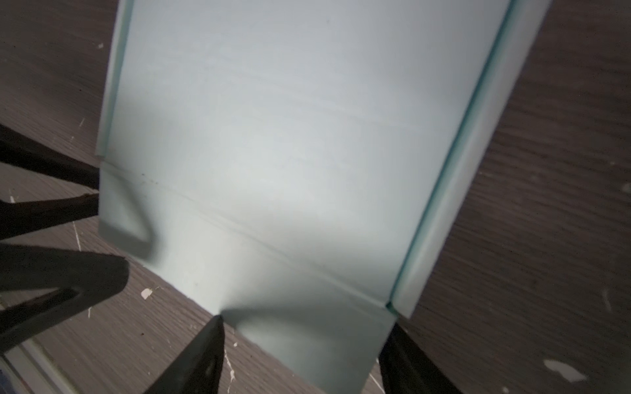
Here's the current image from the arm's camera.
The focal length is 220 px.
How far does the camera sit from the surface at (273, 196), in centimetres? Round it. Estimated at 7 centimetres.
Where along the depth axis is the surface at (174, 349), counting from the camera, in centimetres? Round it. Around 16 centimetres.
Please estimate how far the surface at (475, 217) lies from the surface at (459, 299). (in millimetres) approx 34 millimetres
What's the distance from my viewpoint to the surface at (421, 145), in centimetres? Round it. Roughly 6 centimetres from the viewpoint.
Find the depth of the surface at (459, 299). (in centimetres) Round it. Approximately 10 centimetres.
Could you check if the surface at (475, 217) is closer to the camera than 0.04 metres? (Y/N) N.
